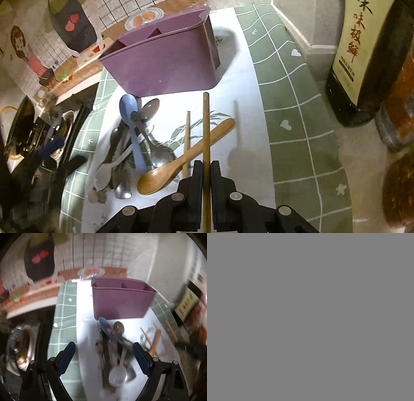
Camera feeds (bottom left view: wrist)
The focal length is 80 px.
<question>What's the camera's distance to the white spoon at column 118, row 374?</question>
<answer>~0.133 meters</answer>
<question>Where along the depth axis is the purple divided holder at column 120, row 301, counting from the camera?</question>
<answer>~0.196 meters</answer>
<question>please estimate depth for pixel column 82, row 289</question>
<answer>~0.301 meters</answer>
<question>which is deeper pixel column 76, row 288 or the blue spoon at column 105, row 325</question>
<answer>pixel column 76, row 288</answer>
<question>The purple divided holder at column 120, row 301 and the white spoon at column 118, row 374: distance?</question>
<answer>~0.169 meters</answer>
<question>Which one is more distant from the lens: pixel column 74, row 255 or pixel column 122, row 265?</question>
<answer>pixel column 122, row 265</answer>
